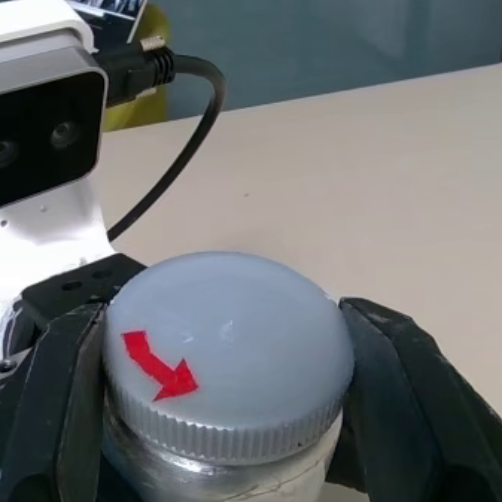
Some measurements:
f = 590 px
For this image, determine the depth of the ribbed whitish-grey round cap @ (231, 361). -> 10.9 cm.
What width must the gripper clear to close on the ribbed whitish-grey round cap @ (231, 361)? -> 4.8 cm.
